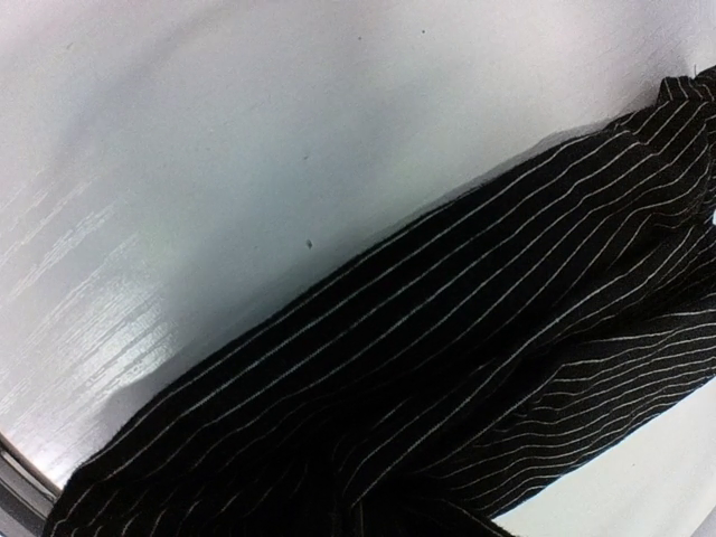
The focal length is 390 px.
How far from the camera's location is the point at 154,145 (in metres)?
0.070

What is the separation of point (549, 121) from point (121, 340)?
12.3 cm

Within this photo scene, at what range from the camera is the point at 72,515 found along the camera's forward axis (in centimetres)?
6.8

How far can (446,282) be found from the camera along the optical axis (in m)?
0.085

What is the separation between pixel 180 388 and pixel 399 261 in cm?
5.8

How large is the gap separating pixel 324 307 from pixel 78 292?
0.057 metres

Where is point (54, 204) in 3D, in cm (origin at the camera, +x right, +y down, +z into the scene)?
(-6.4, -1.4, 6.6)

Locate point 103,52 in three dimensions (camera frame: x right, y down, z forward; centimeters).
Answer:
(-5.2, -4.6, 6.1)

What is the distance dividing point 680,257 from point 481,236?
0.085 meters

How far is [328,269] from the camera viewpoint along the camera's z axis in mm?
85

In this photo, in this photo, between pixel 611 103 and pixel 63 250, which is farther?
pixel 611 103

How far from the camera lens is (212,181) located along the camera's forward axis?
75 millimetres

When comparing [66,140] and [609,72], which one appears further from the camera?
[609,72]

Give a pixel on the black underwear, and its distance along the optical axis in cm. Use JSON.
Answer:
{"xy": [448, 370], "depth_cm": 9.0}

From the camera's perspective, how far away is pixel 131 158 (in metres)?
0.069

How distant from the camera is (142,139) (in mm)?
68

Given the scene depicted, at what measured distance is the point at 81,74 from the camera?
0.061 meters
